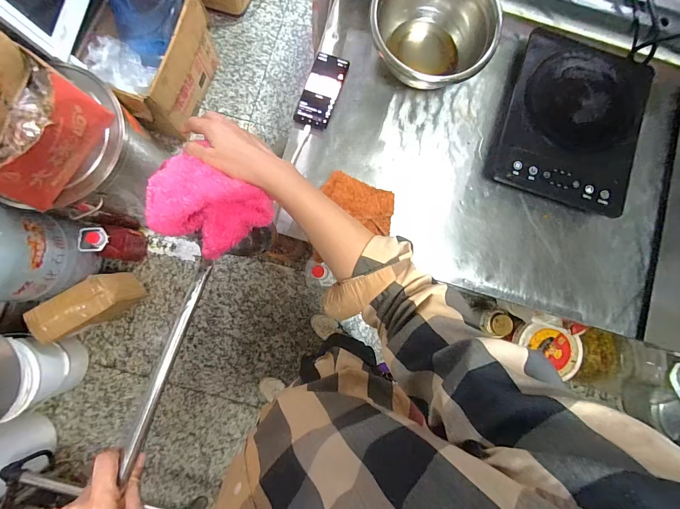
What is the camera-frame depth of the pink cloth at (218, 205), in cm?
38.3
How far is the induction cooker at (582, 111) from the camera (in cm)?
68.2
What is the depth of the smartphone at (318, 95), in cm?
67.8
